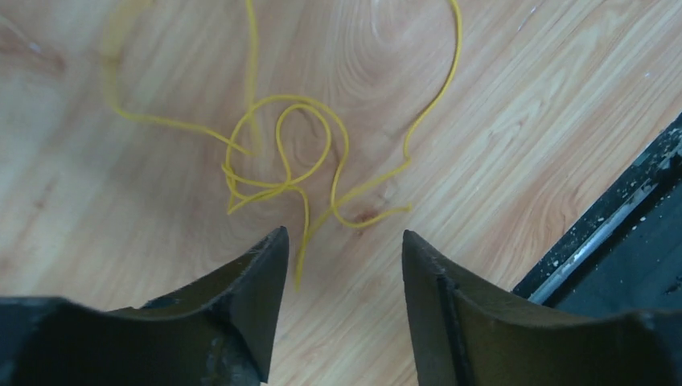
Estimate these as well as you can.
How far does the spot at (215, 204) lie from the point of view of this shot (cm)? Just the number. 17.7
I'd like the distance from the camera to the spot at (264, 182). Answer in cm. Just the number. 17.8
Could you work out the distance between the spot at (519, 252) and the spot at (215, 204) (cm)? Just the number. 18.6
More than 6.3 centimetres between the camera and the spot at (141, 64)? Yes
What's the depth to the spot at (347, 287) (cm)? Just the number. 20.8
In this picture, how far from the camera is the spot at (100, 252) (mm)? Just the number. 175
